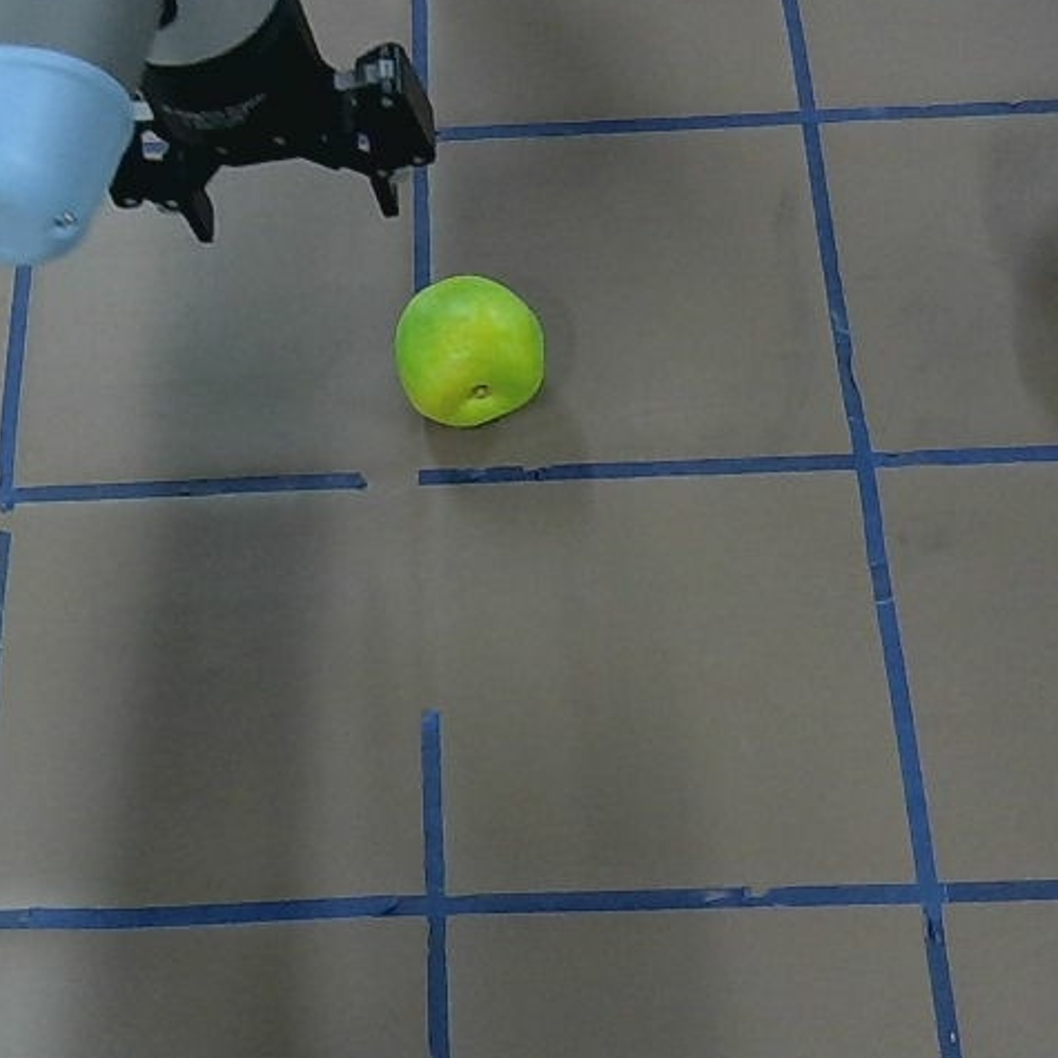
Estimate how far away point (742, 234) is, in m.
0.940
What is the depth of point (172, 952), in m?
0.781
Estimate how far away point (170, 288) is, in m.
0.946
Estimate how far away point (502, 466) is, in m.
0.882
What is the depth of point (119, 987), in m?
0.775
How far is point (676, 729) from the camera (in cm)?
81.8
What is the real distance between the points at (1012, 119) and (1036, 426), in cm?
21.3
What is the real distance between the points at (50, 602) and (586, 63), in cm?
47.8
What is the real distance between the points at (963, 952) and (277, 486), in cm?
43.3
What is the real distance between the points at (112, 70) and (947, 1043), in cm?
59.3
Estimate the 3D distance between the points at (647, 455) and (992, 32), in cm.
37.8
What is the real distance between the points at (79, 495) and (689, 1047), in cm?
44.3
